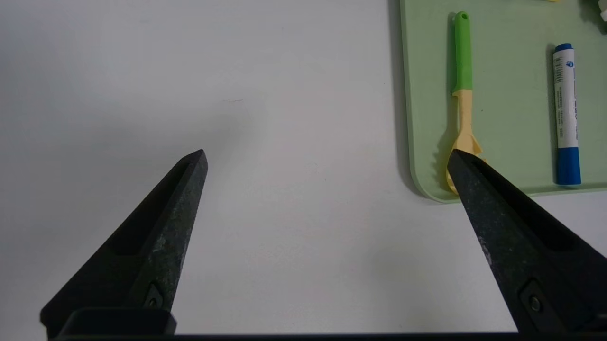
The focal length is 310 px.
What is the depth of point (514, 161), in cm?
30.4
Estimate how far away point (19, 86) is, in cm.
21.3
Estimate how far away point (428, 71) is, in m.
0.285
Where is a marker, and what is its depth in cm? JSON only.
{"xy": [563, 63], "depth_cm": 30.6}
